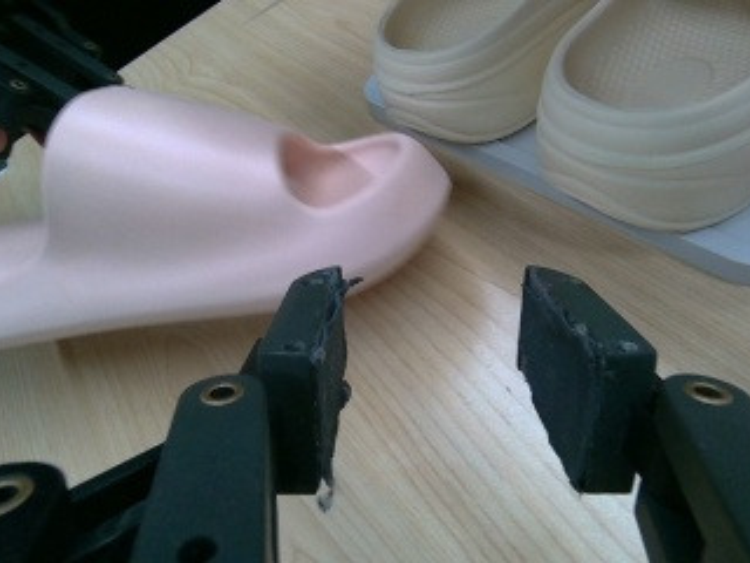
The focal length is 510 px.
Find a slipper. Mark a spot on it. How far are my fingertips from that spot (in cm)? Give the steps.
Where the fingertips would meet: at (433, 310), depth ≈ 11.2 cm
Slipper: at (202, 205), depth ≈ 17.9 cm
Ahead = object depth − fingertip depth = 17.9 − 11.2 = 6.7 cm
Right of the fingertips ≈ -7.5 cm
Down from the fingertips ≈ -3.3 cm
Total distance = √(ahead² + right² + down²) = √(6.7² + (-7.5)² + (-3.3)²) = 10.6 cm
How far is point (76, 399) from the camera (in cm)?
24.9
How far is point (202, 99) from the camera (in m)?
0.38
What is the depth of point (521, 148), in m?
0.24
